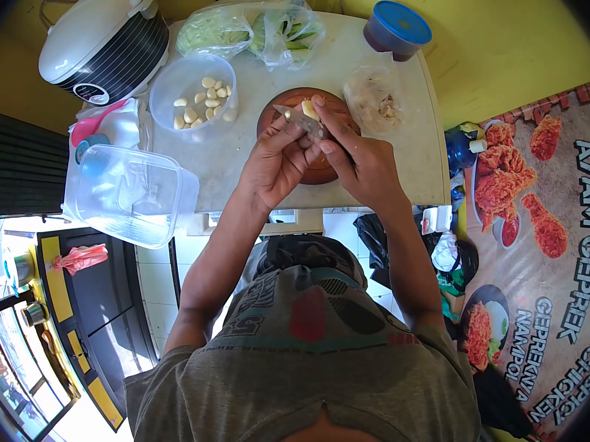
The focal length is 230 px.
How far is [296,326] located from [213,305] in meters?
0.16

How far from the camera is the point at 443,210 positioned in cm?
127.6

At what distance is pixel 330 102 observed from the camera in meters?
0.38

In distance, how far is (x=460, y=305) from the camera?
4.057 ft

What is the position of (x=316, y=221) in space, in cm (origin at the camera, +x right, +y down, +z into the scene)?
(4.2, 0.1, 44.4)

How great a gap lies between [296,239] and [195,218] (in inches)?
8.68

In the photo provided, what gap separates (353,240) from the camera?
53.42 inches

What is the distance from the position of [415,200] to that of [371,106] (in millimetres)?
217

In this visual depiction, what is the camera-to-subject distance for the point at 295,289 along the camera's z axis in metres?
0.31

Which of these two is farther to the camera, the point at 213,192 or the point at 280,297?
the point at 213,192

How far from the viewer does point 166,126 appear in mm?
347

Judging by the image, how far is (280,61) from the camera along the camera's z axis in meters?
0.32

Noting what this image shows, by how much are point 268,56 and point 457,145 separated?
1402 millimetres

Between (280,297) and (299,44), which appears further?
(299,44)

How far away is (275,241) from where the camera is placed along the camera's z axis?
1.533 ft

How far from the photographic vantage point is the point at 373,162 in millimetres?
227

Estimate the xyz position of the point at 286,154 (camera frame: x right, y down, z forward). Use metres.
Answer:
(-0.011, -0.084, 0.277)

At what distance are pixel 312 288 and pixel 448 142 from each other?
144.4cm

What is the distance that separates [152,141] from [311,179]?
0.33 metres

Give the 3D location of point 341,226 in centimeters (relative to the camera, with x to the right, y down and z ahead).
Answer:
(26.8, 3.1, 129.7)
